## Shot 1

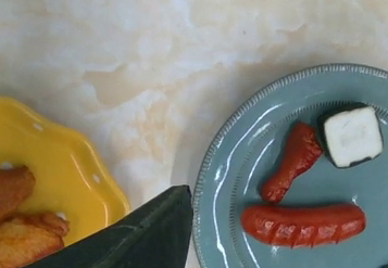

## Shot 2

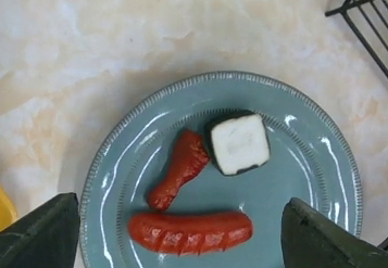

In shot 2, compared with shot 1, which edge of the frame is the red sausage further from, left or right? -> Right
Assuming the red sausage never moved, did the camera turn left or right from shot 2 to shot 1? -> Left
